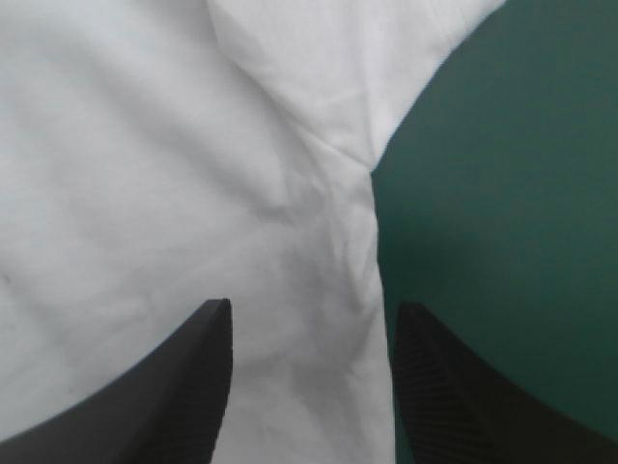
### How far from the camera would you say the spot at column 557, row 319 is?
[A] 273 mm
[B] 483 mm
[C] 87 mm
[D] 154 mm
D

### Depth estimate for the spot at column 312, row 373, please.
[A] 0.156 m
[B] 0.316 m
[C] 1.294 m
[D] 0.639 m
A

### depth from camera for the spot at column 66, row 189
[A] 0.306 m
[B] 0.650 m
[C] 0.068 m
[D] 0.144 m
D

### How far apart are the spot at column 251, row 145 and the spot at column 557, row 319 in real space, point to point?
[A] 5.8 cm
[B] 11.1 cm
B

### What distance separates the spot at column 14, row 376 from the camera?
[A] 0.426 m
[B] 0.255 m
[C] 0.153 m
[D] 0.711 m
C

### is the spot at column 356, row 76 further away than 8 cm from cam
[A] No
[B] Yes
B

